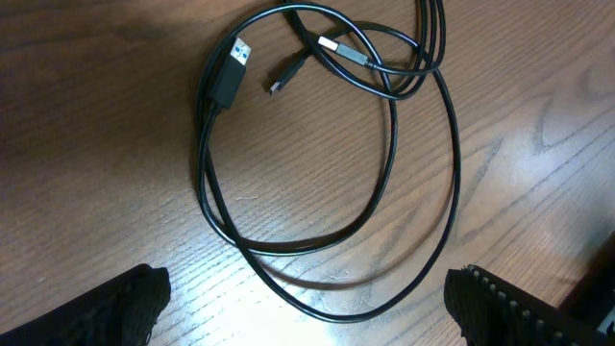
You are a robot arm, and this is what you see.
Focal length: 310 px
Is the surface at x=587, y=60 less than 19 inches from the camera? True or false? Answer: True
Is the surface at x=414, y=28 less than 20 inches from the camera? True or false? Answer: True
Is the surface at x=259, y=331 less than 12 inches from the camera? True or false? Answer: True
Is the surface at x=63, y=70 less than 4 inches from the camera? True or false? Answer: False
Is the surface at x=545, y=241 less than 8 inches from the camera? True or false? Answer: False
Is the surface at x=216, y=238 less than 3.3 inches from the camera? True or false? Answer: False
